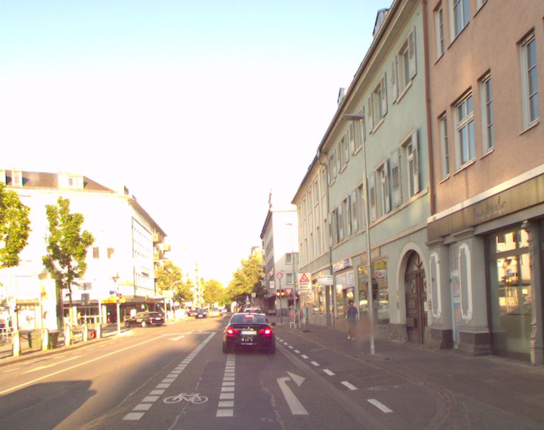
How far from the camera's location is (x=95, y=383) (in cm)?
970

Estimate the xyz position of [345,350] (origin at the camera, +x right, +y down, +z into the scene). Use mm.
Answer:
(2406, 4465, 15401)

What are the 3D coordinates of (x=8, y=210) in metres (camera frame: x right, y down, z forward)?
(-10.61, -0.18, 18.67)

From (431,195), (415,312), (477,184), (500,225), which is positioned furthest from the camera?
(415,312)

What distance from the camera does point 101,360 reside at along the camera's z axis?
51.7 feet

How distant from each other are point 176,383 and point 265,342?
6.08 m

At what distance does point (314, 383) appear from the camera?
9.54 meters

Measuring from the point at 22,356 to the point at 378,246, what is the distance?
55.7 ft

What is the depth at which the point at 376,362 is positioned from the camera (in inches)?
459

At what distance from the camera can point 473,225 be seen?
1232cm

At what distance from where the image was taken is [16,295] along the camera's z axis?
52.9m

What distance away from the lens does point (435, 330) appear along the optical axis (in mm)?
14117

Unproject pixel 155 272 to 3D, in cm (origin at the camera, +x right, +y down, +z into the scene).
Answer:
(-1751, 844, 6885)

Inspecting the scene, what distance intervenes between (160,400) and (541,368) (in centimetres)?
726

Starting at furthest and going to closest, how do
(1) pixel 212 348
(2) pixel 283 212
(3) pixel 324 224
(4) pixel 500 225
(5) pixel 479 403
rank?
(2) pixel 283 212, (3) pixel 324 224, (1) pixel 212 348, (4) pixel 500 225, (5) pixel 479 403

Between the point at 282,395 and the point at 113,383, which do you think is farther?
the point at 113,383

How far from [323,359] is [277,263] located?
2314 inches

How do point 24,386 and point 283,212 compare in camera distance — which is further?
point 283,212

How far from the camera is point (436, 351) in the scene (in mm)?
13193

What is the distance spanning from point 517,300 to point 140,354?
55120 millimetres

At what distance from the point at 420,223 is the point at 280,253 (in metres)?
57.3

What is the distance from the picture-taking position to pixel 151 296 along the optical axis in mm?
73905
